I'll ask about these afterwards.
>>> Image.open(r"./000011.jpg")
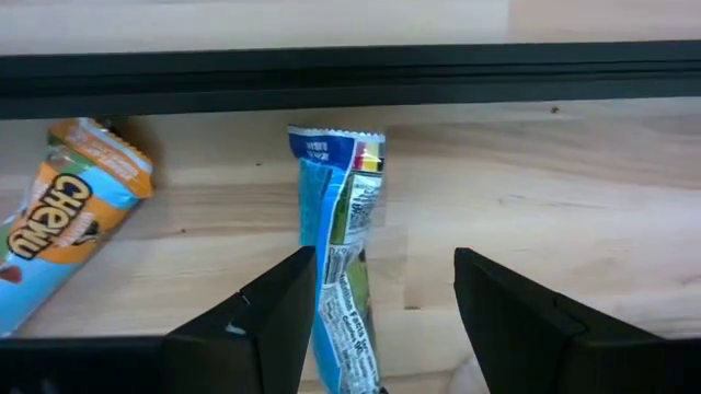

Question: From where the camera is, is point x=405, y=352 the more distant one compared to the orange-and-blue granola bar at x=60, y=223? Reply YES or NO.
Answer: YES.

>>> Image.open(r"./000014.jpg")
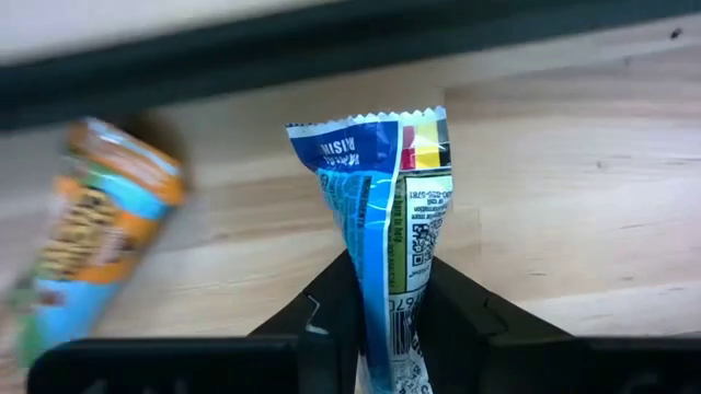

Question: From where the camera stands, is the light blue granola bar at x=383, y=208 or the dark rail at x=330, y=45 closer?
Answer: The closer one is the light blue granola bar.

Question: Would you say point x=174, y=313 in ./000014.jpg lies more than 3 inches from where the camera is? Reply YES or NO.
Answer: YES.

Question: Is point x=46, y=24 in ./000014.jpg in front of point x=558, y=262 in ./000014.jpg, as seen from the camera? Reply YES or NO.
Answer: YES.

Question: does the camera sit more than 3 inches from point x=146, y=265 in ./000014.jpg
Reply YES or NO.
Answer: YES.

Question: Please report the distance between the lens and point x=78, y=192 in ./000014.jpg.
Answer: 5.3 inches, roughly.

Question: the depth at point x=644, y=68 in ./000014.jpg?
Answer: Roughly 5.2 inches.

